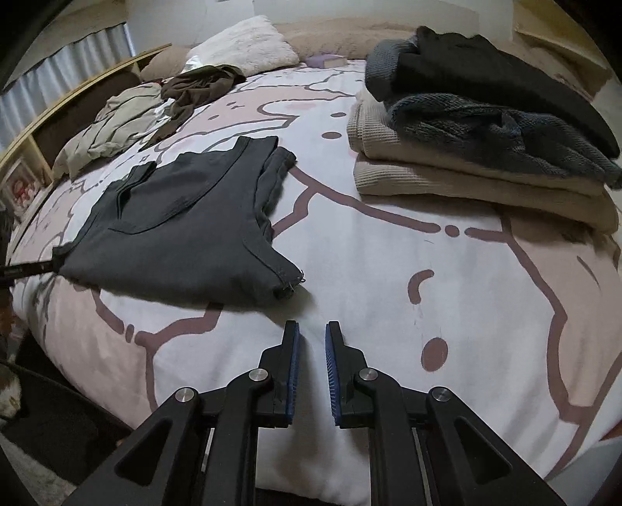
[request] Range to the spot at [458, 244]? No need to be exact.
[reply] roughly 14 centimeters
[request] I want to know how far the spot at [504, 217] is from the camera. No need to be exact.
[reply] roughly 15 centimeters
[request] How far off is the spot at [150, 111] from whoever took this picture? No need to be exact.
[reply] roughly 50 centimeters
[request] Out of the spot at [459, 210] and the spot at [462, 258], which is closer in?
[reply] the spot at [462, 258]
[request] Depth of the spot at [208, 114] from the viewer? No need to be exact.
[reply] roughly 42 centimeters
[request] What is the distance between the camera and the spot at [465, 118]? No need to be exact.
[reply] roughly 12 centimeters
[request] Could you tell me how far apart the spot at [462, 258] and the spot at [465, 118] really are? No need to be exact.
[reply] roughly 10 centimeters
